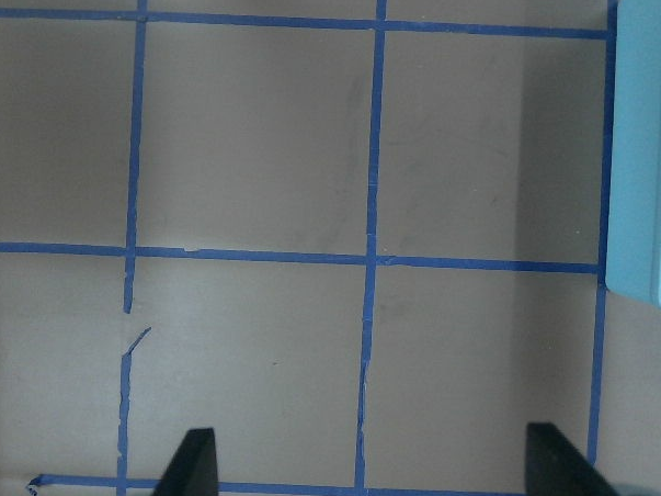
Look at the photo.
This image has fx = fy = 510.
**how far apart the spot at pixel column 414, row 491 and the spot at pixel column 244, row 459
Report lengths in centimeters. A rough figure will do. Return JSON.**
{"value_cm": 18}

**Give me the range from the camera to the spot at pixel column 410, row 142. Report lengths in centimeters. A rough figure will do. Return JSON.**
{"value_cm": 52}

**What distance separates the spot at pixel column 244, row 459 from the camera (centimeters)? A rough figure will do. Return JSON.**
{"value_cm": 53}

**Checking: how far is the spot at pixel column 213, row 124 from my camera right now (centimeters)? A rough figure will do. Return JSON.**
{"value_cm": 52}

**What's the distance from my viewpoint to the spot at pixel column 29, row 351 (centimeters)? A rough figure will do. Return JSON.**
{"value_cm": 52}

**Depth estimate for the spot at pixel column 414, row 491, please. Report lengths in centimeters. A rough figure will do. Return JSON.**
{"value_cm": 53}

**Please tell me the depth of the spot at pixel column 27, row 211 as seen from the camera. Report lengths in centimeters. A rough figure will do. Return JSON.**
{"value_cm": 52}

